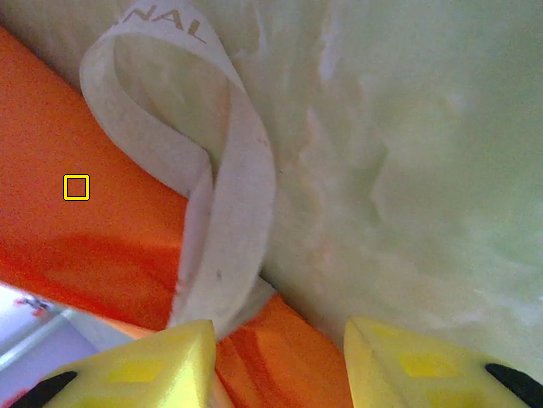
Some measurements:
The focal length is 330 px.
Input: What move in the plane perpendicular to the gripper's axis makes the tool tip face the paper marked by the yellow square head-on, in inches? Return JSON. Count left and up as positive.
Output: {"left_in": 3.2, "up_in": 0.9}
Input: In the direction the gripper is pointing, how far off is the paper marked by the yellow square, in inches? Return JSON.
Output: {"estimate_in": 2.2}
